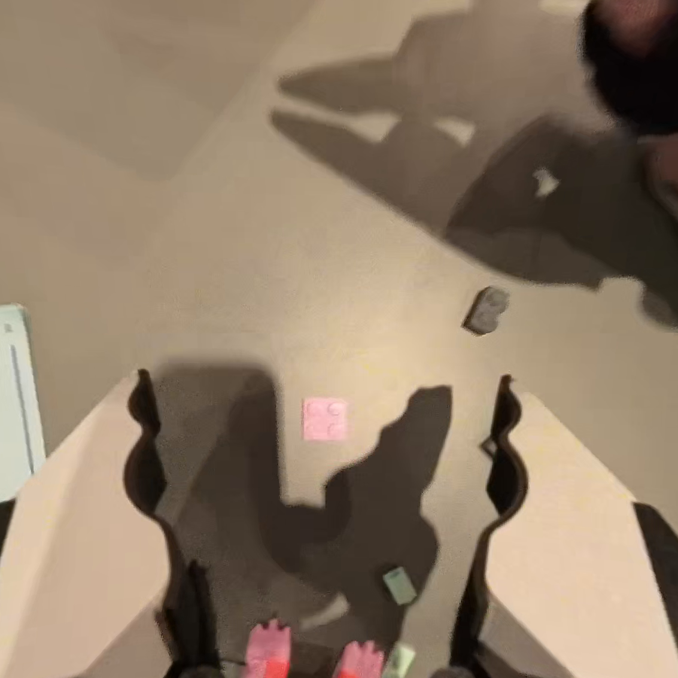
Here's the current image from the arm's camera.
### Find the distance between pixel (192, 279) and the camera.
18.8cm.

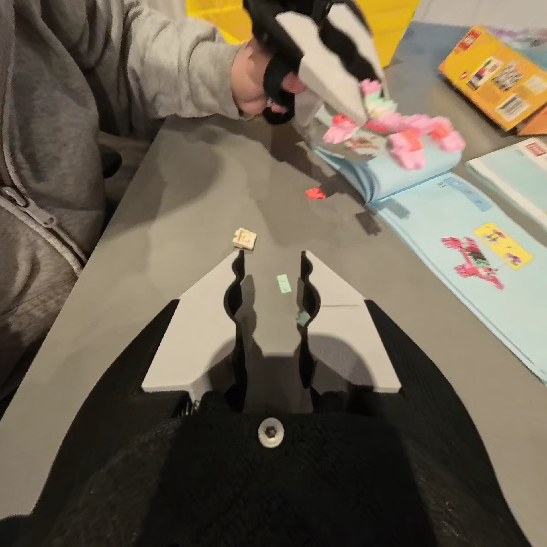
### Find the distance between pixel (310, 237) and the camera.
21.5cm.

